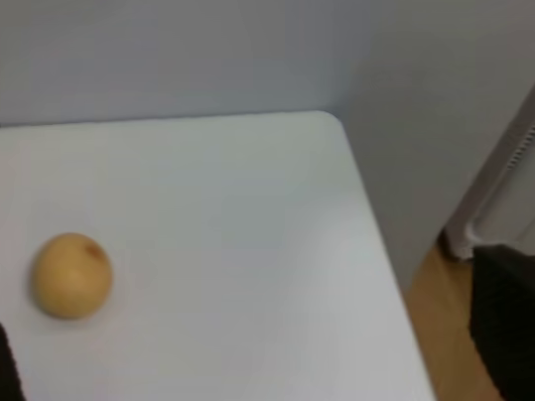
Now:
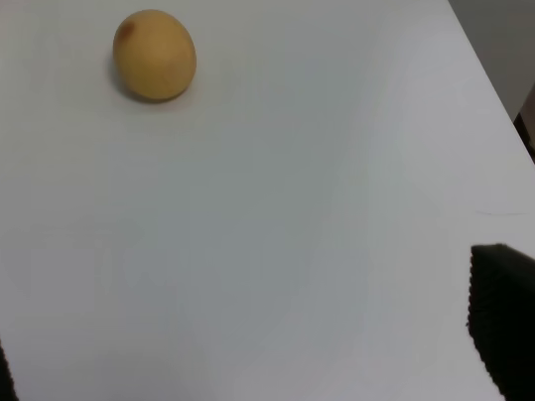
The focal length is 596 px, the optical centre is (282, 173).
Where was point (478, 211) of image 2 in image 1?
out of view
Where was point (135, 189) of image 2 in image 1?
out of view
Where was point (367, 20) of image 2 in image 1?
[275, 222]
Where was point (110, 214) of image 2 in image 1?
out of view
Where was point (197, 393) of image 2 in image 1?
out of view
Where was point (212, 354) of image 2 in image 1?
out of view
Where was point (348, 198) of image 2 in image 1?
out of view
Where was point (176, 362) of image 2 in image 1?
out of view
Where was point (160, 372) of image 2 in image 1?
out of view
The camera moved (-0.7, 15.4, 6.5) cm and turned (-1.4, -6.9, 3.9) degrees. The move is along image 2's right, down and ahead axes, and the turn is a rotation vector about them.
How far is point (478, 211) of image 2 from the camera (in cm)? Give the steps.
In image 1: out of view, so can't triangulate
Depth ≈ 36.2 cm
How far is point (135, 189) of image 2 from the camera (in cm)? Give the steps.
In image 1: out of view, so can't triangulate
Depth ≈ 37.0 cm
